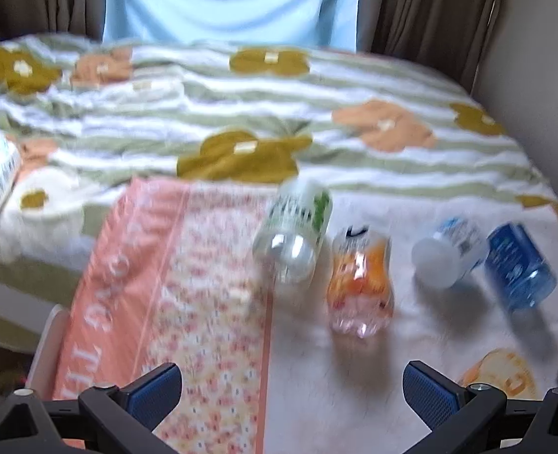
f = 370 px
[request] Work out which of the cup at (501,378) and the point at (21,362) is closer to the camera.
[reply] The cup at (501,378)
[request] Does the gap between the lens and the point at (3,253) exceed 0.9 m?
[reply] Nope
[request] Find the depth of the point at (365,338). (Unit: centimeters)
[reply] 32.6 cm
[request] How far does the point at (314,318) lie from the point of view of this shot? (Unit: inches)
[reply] 13.3 in
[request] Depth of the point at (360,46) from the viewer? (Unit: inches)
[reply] 59.6 in
